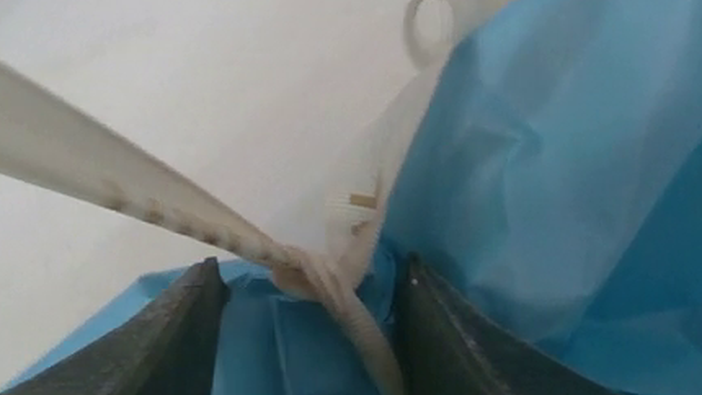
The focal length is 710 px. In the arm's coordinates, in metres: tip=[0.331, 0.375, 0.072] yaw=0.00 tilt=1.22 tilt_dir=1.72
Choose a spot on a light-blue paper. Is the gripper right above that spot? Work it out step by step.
Light-blue paper: pixel (699, 193)
Spot straight below the gripper: (310, 277)
Error right in the image ≈ 0.080 m
Error up in the image ≈ 0.017 m
Image right, in the arm's axes = (cos(yaw), sin(yaw)) = (cos(0.00), sin(0.00)) = (1.000, 0.000)
Image up, in the arm's axes = (-sin(yaw), cos(yaw)) = (0.000, 1.000)
Move = error right × image right + error up × image up = 0.080 × (1.000, 0.000) + 0.017 × (0.000, 1.000) = (0.080, 0.017) m
Goal = tip + move = (0.331, 0.375) + (0.080, 0.017) = (0.411, 0.392) m
Distance to move = √(0.080² + 0.017²) = 0.082 m
Lined up (within 0.02 m)? 0.082 ≥ 0.02, so no
